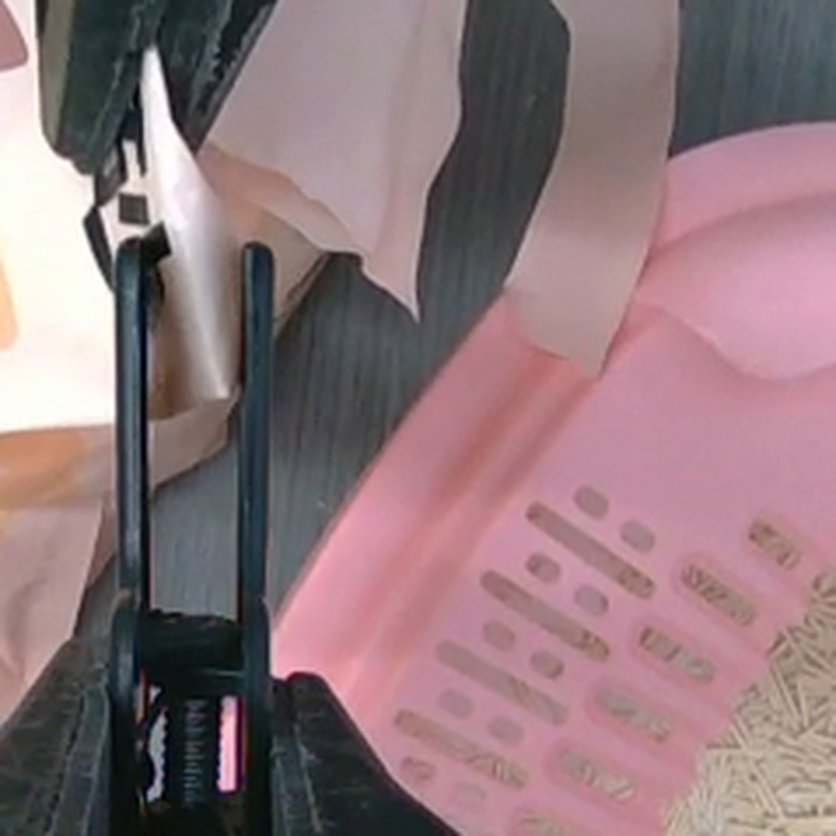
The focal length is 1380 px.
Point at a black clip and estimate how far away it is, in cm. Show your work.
Pixel: (190, 816)
Edges: (110, 678), (270, 679)
Size in the image = √((270 − 110)² + (679 − 678)²) = 160 px
Actual size ≈ 1.6 cm
Distance from the camera = focal length × actual size ÷ size in the image = 1380 × 1.6 ÷ 160 = 13.8 cm
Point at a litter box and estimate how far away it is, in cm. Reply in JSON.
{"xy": [547, 599], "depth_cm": 22.3}
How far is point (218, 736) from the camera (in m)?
0.137
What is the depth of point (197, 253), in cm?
14.3
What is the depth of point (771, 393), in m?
0.213
